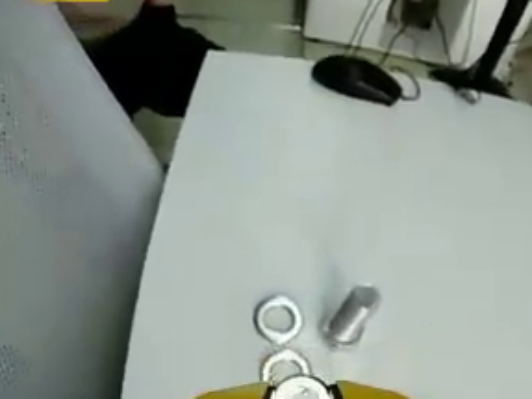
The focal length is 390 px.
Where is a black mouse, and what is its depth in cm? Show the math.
Location: (345, 75)
Edges: (314, 66), (401, 88)
Span in the image = √((401 − 314)² + (88 − 66)²) = 90 px
Physical span ≈ 10.9 cm
Distance from the camera = focal length × physical span ÷ span in the image = 390 × 10.9 ÷ 90 = 47.2 cm
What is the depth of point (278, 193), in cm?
35.1
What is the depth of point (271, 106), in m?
0.426
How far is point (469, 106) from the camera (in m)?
0.490
